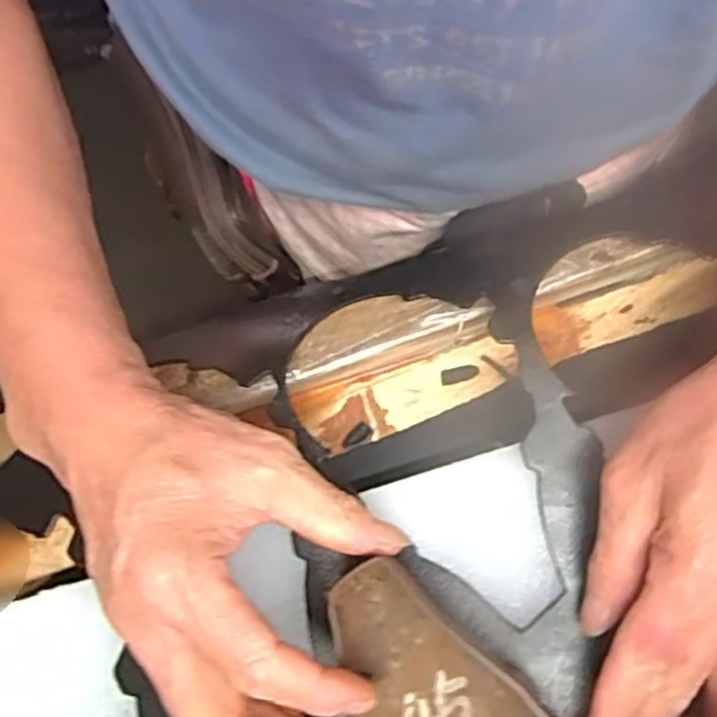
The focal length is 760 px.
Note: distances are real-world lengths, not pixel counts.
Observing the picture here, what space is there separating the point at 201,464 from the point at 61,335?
0.249 feet

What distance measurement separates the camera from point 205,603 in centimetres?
25.6

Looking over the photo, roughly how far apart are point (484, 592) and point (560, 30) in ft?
0.705

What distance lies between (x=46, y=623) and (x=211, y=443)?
11.6 centimetres

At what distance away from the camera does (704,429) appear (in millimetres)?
250

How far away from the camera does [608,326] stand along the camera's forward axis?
1.170 feet

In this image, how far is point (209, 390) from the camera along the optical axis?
1.184ft

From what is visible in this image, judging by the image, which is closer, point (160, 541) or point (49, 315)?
point (160, 541)

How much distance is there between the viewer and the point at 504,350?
36.1cm

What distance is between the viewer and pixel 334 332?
35.3 cm

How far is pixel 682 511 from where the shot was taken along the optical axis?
0.246 metres

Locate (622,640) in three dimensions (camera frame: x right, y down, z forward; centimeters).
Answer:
(9.6, 10.2, 25.6)

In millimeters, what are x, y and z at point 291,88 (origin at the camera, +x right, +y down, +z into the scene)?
(-24, -112, 334)

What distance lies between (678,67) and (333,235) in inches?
8.15

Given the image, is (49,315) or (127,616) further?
(49,315)

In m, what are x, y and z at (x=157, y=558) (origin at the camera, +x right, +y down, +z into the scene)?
(-0.063, 0.067, 0.262)

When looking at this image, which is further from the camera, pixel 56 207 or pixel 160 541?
pixel 56 207

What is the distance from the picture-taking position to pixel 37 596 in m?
0.337

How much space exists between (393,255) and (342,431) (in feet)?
0.405

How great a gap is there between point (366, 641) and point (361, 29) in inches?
8.78

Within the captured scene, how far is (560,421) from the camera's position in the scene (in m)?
0.310
